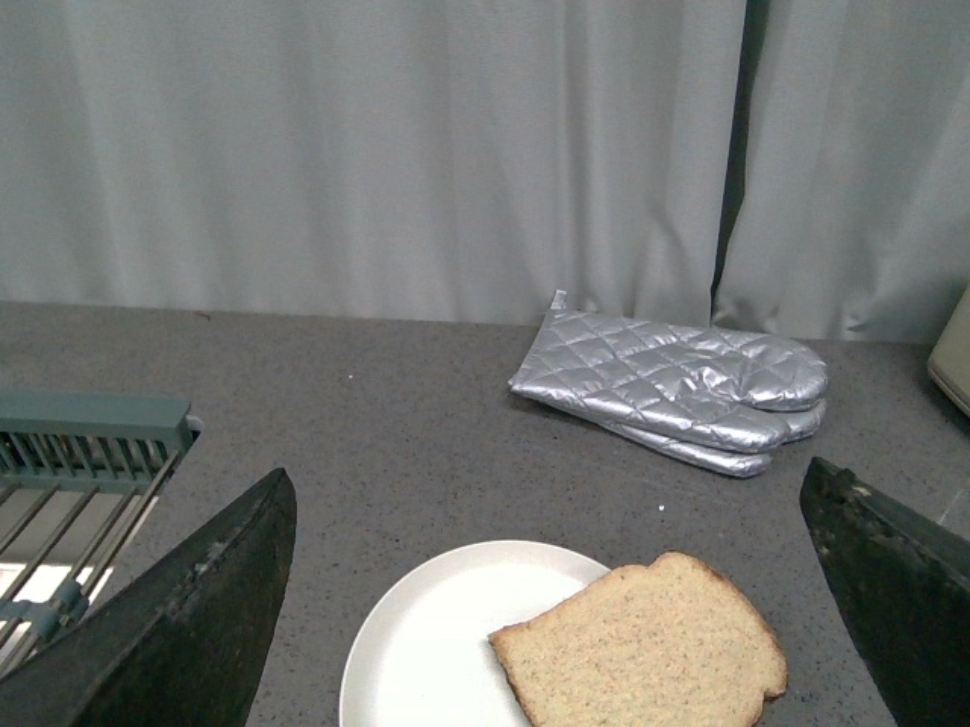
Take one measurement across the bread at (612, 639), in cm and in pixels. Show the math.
Actual size ≈ 15.3 cm
Edge pixels: (490, 639), (775, 639)
Size in the image = 775 - 490 = 285 px
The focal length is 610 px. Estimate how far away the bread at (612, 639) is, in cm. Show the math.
Depth = focal length × actual size / size in the image = 610 × 15.3 / 285 = 32.7 cm
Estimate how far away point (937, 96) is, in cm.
52.0
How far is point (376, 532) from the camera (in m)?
0.42
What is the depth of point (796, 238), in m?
0.59
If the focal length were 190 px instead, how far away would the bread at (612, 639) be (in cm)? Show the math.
Depth = focal length × actual size / size in the image = 190 × 15.3 / 285 = 10.2 cm
